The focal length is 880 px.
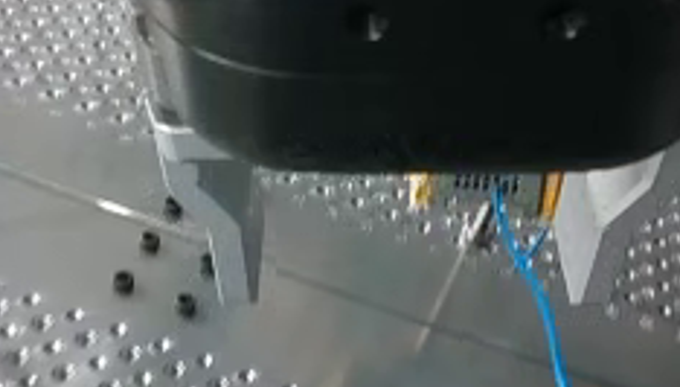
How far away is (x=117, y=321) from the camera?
389 mm

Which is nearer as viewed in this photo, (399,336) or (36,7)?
(399,336)

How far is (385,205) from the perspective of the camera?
0.500 metres

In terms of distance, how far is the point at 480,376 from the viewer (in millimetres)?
419

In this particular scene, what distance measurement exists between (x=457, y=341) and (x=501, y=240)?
8.8cm

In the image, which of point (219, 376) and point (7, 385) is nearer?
point (7, 385)

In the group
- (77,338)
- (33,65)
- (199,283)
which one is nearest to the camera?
(77,338)

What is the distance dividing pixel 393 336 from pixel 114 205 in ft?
0.506

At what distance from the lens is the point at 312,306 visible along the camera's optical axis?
0.426m

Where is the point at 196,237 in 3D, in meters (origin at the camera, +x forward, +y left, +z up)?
(0.441, 0.072, -0.022)

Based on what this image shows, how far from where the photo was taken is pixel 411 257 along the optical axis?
47.3cm

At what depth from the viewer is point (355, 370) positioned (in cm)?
40.3

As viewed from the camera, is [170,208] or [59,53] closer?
[170,208]

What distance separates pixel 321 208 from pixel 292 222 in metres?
0.023

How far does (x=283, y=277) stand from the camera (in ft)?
1.429

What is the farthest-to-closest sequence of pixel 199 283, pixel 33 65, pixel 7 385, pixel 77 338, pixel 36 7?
pixel 36 7, pixel 33 65, pixel 199 283, pixel 77 338, pixel 7 385

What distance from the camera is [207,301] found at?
41.1 cm

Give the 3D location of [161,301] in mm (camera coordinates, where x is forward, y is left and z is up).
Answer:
(404, 82, -49)

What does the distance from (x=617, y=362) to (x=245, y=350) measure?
19.3 cm

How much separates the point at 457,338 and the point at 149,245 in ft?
0.517

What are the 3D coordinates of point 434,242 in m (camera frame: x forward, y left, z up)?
(0.485, -0.052, -0.027)

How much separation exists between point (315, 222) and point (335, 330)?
0.075 metres

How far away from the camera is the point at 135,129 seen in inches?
19.47
